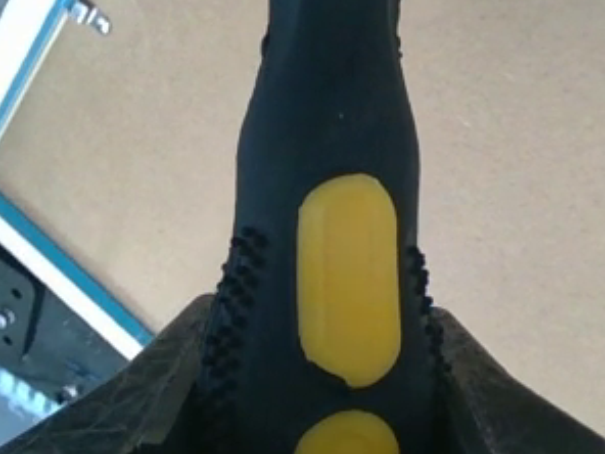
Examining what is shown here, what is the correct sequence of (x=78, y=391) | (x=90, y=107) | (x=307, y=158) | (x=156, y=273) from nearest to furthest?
1. (x=307, y=158)
2. (x=90, y=107)
3. (x=156, y=273)
4. (x=78, y=391)

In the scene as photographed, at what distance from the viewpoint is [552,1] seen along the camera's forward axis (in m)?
0.240

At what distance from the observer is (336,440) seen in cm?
9.6

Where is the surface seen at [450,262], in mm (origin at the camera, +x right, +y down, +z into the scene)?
(52, 12, 307)

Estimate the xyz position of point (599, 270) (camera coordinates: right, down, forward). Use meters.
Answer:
(0.096, 0.014, 0.280)

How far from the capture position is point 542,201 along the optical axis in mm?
276

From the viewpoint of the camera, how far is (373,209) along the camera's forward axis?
103 millimetres

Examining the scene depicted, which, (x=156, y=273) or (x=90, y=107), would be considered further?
(x=156, y=273)

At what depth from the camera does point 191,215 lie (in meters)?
0.362

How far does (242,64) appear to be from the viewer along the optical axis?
0.309 metres

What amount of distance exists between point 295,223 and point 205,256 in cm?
27.1

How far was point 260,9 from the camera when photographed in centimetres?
29.4

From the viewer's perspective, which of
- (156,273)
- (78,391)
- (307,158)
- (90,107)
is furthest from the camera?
(78,391)

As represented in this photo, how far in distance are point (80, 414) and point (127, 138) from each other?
0.878ft

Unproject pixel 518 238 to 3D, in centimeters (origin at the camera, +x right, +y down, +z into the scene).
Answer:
(7.1, 0.4, 28.8)

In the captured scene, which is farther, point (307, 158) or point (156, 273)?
point (156, 273)

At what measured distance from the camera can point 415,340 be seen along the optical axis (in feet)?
0.334

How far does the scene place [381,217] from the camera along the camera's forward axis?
10.3 centimetres

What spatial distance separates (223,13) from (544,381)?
0.567 ft

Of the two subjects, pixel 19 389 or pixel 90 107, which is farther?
pixel 19 389

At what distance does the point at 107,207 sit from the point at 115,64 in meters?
0.071

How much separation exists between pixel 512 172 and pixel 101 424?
0.205m

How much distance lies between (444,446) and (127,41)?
25.8cm
